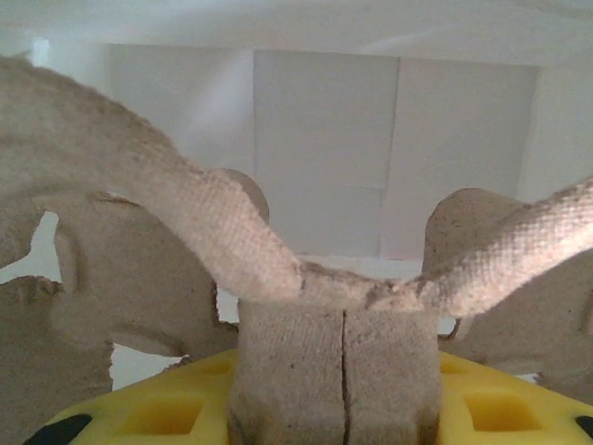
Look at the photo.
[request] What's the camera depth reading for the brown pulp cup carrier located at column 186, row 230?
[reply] around 5.7 centimeters
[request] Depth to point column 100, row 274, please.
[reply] around 9.2 centimeters
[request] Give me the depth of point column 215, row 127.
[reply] around 22.2 centimeters
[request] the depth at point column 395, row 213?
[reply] around 23.3 centimeters
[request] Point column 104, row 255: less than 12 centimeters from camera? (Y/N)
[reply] Y
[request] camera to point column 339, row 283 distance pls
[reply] around 6.2 centimeters
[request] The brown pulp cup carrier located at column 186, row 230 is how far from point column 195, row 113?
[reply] around 17.6 centimeters
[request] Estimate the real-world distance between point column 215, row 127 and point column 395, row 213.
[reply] around 10.3 centimeters
